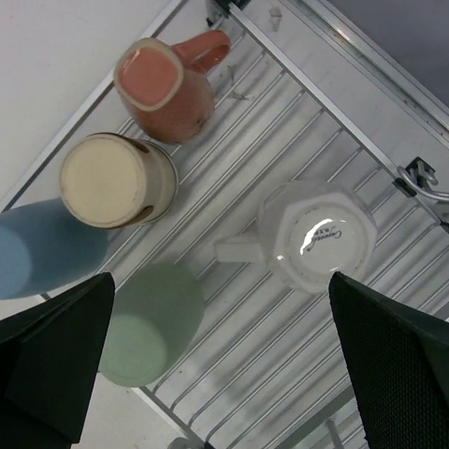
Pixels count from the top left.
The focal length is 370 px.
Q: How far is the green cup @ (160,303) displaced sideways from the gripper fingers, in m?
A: 0.043 m to the left or so.
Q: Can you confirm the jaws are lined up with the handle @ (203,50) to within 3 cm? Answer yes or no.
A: Yes.
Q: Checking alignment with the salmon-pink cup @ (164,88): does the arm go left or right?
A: From what I can see, left.
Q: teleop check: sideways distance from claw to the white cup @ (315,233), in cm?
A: Roughly 5.7 cm to the right.
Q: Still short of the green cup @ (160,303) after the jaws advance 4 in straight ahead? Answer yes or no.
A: No.
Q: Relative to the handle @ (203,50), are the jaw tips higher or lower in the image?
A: In the image, the jaw tips appear lower than the handle @ (203,50).
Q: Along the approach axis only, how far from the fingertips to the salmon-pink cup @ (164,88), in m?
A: 0.143 m.
